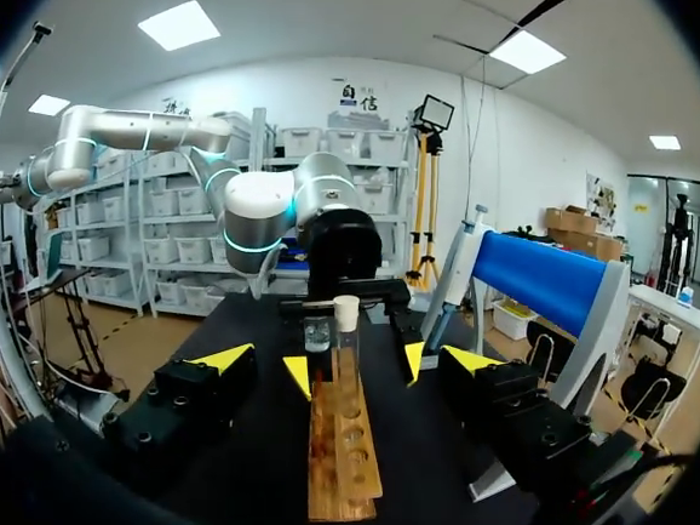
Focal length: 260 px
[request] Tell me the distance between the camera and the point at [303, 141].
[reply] around 5.6 ft
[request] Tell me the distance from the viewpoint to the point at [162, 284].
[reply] around 6.3 ft
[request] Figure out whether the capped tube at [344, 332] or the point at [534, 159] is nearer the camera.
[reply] the capped tube at [344, 332]
